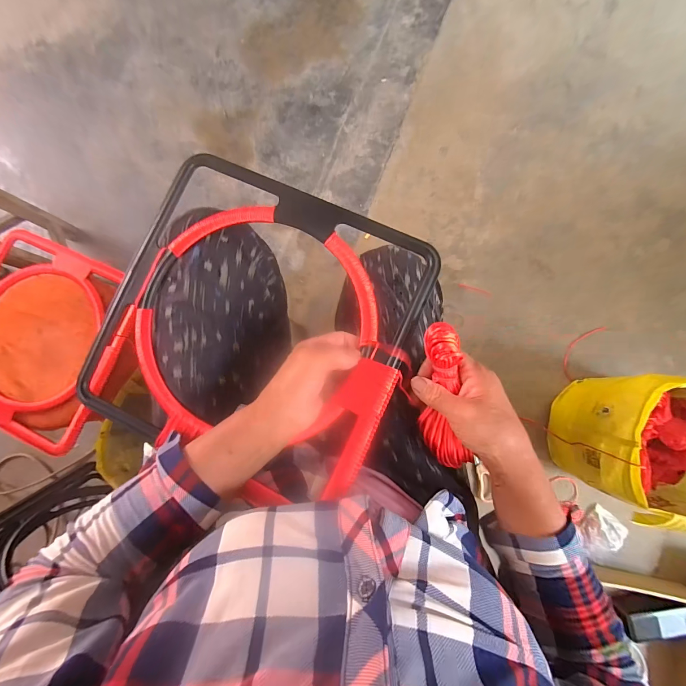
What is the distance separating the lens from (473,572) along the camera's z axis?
25.7 cm

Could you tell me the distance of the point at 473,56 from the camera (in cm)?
82.5

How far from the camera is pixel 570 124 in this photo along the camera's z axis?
2.514 ft

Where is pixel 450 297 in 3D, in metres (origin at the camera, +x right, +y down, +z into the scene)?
(0.258, -0.109, 0.758)

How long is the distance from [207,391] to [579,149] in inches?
38.80

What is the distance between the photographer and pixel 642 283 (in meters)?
0.727

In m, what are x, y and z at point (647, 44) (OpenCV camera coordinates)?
(0.761, -0.745, 0.787)

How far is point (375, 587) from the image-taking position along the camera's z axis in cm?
21.3

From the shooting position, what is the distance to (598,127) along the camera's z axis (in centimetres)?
76.5

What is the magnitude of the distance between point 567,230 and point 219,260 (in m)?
0.807

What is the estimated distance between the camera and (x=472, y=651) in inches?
8.04

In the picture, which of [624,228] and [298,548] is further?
[624,228]

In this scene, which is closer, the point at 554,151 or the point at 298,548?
the point at 298,548

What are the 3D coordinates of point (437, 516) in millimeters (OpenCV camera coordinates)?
(90, 164, 299)

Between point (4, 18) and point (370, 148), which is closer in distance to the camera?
point (370, 148)

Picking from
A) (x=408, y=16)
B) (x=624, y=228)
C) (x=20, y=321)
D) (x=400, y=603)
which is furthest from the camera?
(x=408, y=16)

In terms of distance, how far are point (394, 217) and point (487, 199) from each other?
0.782 ft

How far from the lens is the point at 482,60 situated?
0.824 metres

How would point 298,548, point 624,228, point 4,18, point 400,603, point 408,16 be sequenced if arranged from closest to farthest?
1. point 400,603
2. point 298,548
3. point 624,228
4. point 408,16
5. point 4,18

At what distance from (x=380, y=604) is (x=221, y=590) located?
105 mm

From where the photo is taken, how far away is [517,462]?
0.290 m

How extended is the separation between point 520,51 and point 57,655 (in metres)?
1.295

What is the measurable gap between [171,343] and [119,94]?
102.5cm
